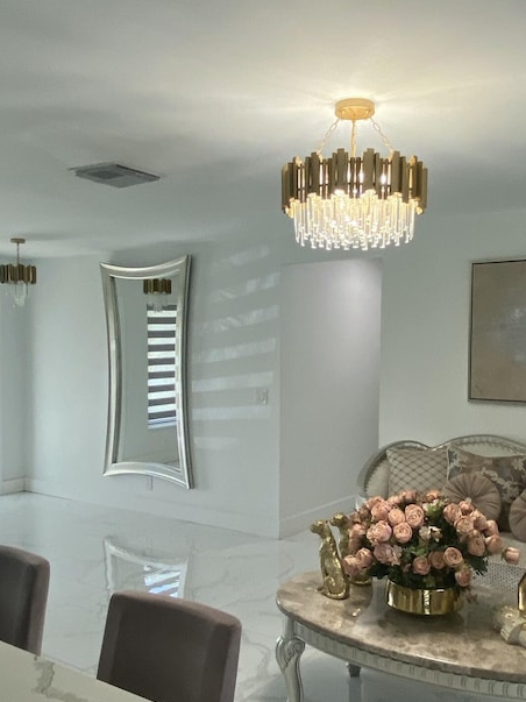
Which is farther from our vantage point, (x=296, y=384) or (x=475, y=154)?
(x=296, y=384)

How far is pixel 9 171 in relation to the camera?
368 cm

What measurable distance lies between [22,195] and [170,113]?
6.07ft

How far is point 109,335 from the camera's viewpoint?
6.61 m

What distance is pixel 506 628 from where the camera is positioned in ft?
7.63

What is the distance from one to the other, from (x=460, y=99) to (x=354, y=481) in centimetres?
441

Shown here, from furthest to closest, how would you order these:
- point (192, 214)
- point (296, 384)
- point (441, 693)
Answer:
1. point (296, 384)
2. point (192, 214)
3. point (441, 693)

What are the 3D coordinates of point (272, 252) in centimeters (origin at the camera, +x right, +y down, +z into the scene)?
(8, -75, 554)

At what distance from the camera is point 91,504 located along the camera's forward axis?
22.5 ft

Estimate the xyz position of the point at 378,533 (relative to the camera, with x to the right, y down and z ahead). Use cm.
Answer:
(41, 64, 249)

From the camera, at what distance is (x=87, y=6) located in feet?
6.22

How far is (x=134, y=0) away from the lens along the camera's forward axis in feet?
6.08

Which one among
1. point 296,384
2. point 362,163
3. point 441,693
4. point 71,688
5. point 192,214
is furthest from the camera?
point 296,384

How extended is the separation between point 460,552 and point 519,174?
6.50 ft

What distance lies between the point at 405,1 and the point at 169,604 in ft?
5.27

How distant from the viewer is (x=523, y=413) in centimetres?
434

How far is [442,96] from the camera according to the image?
245 centimetres

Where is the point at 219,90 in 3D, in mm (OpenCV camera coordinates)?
(-143, -867, 2451)

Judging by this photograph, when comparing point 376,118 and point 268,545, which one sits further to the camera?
point 268,545

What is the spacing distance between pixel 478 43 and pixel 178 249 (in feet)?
14.2

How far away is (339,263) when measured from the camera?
19.9ft

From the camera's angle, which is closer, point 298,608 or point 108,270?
point 298,608

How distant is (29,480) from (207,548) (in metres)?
3.04
